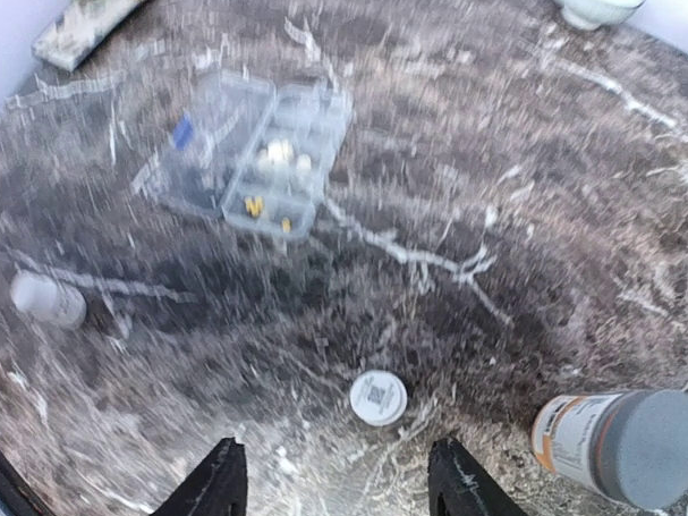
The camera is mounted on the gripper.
The surface at <457, 301>: less than 200mm from camera?
No
Give me the range from the camera to the surface at <228, 109>. Answer in mm. Reply in plain English.
Roughly 328mm.
The surface at <457, 301> from the surface at <546, 404>, distance (mm)? Reply in plain English.
Around 92mm, point to point.
How big is the depth gap between the surface at <204, 293> and the surface at <412, 479> (mm)? Reply in plain English.
Estimated 59mm.
depth from camera for the surface at <429, 135>
Answer in mm. Reply in plain English.
Close to 291mm.
Estimate how far from the lens the surface at <185, 91> is. Answer in mm. Reply in plain English.
Close to 347mm.
How far does the camera sit from the surface at <546, 404> (mm)? Reply in plain English.
Roughly 214mm from the viewpoint.
